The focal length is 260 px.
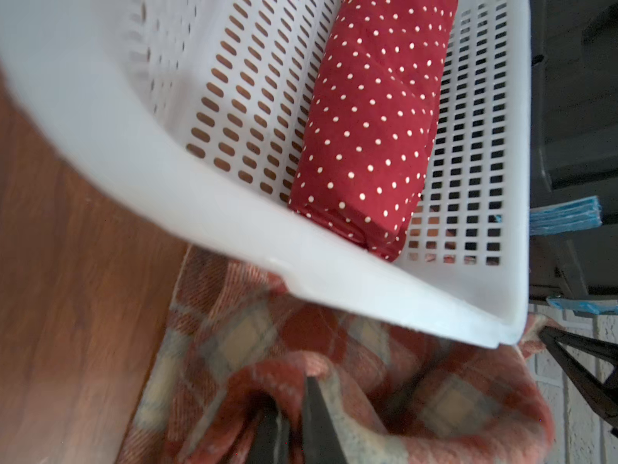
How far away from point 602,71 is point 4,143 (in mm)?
367

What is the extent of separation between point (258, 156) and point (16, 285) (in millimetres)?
128

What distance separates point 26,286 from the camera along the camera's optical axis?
100 millimetres

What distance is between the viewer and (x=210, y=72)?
14.9cm

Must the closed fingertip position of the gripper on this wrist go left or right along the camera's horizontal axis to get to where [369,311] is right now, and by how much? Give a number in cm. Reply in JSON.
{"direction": "right", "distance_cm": 2.3}

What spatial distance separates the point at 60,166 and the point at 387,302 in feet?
0.478

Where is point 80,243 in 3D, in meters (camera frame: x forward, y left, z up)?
(0.112, 0.104, -0.005)

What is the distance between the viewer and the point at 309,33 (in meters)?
0.202

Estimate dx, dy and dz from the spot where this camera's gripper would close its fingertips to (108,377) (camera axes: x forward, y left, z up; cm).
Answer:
(2.1, 8.9, -1.1)

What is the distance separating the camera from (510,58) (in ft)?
0.743

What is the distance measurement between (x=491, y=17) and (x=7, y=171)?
36.1cm

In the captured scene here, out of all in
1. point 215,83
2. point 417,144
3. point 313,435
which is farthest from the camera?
point 417,144

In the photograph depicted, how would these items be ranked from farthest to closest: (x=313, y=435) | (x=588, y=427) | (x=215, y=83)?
(x=588, y=427) > (x=215, y=83) > (x=313, y=435)

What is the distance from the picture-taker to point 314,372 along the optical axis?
0.285 feet

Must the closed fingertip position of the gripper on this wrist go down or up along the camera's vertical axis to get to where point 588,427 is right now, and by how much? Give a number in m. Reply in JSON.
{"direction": "down", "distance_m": 0.289}

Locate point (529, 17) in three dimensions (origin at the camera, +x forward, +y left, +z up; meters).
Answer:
(0.233, -0.184, 0.169)

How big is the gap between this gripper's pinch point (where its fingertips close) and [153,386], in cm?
7.9

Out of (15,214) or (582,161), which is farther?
(582,161)

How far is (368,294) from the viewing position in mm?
78

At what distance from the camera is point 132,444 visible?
0.115 meters

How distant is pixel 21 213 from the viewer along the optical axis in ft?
0.331

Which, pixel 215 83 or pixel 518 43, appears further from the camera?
pixel 518 43

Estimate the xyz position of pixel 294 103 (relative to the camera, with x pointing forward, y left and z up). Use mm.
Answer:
(188, 11, 86)

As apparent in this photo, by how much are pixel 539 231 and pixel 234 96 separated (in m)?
0.305

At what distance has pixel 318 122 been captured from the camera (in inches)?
6.53

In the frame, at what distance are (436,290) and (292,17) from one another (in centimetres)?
20.0
